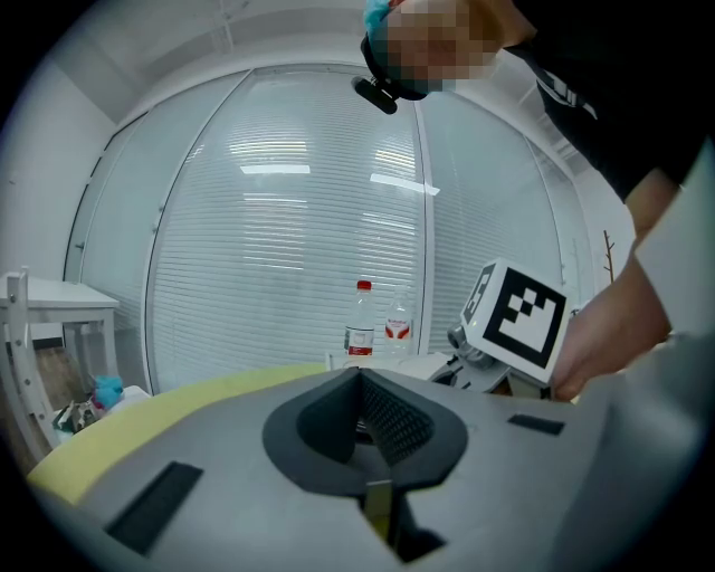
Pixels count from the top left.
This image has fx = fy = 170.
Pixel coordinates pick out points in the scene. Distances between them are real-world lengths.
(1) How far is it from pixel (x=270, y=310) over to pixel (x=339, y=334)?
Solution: About 23.9 centimeters, straight-line.
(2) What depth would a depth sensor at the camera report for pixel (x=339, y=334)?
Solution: About 53.7 centimeters.
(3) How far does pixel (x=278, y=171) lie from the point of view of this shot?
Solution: About 54.0 centimeters from the camera.
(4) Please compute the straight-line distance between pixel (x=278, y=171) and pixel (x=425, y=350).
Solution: The distance is about 84.8 centimeters.
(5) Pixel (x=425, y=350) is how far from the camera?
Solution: Close to 53.3 centimeters.
